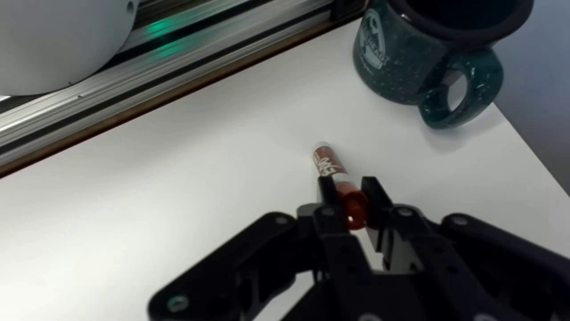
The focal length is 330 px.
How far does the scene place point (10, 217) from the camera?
0.238 m

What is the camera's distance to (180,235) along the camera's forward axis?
24.2cm

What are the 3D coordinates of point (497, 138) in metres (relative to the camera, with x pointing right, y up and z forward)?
(0.182, 0.020, 0.283)

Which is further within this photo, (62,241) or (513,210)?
(513,210)

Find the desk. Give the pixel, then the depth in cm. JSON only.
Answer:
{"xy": [249, 129], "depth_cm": 27.1}

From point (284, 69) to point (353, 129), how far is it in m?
0.081

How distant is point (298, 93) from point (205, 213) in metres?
0.127

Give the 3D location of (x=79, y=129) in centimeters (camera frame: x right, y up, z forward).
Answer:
(-16.1, 2.5, 25.3)

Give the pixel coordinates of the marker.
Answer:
[340,179]

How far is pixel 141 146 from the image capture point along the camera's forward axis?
0.854ft

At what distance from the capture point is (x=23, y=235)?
23.5 cm

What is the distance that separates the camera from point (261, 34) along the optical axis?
0.273 metres

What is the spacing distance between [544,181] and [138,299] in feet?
1.091

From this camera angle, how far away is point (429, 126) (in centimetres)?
28.2

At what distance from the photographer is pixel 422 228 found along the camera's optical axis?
0.381 ft

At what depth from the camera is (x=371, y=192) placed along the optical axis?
148 millimetres

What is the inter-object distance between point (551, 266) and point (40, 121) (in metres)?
0.291

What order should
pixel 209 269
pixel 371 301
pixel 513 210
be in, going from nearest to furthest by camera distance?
pixel 371 301, pixel 209 269, pixel 513 210

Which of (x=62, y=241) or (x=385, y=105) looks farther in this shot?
(x=385, y=105)

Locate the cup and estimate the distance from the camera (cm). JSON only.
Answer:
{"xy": [408, 66], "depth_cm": 23.5}
